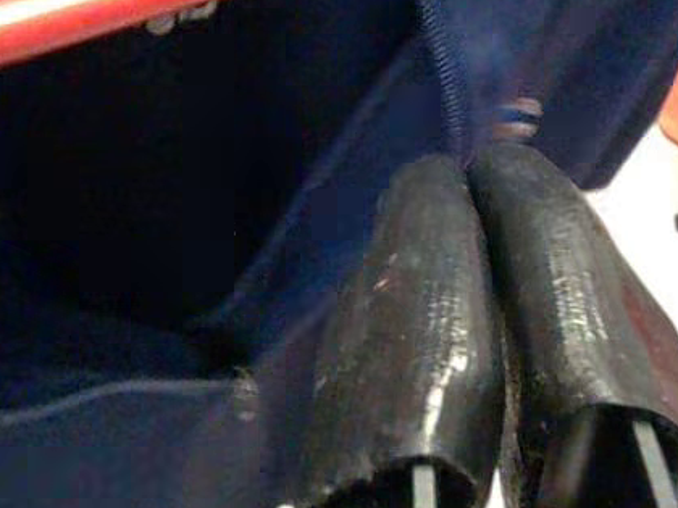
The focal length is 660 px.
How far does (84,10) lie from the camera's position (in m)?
0.101

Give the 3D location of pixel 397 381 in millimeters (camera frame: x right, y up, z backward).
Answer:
(5, -11, -57)

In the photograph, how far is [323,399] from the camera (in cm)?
6.1

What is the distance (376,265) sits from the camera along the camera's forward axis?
0.221 feet

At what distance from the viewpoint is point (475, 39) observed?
4.81 inches

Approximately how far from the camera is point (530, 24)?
0.411 ft

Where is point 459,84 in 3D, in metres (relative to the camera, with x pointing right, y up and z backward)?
(0.024, 0.034, -0.125)

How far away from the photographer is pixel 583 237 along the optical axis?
0.066m

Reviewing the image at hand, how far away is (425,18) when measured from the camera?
4.67 inches

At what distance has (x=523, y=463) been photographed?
0.060 metres

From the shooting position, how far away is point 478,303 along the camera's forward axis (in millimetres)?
61

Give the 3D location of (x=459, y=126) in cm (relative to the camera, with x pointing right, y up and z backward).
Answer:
(2.5, 2.6, -13.1)

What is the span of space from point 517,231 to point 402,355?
2.1cm

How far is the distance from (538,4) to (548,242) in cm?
7.7
